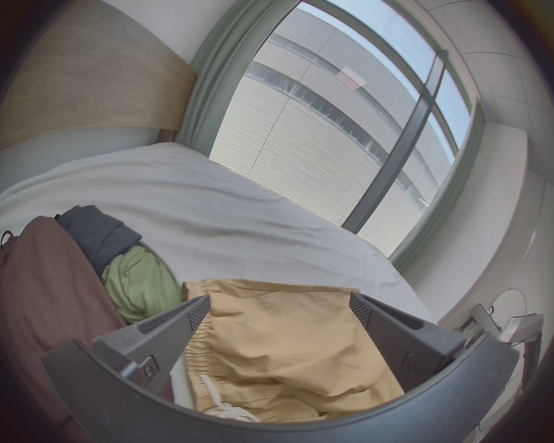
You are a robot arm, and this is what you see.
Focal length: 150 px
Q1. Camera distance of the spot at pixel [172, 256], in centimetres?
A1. 23 centimetres.

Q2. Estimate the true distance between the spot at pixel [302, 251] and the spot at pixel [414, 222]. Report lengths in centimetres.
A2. 172 centimetres.

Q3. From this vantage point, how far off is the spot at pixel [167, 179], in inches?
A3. 16 inches.

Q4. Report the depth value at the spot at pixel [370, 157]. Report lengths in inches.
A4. 44 inches.

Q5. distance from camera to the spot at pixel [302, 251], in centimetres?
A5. 49 centimetres.

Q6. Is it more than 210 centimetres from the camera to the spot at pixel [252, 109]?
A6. No.

